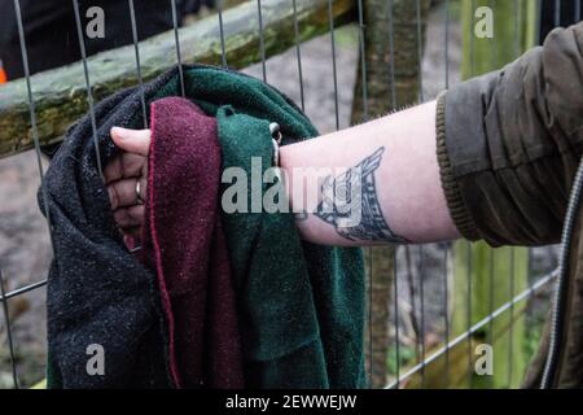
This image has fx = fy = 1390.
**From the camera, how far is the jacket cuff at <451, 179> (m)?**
0.932 m

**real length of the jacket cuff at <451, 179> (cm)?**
9.8 cm

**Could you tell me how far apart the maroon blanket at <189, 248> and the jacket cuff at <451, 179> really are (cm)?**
19.7 cm

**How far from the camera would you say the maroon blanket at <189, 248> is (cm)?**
99.5 cm

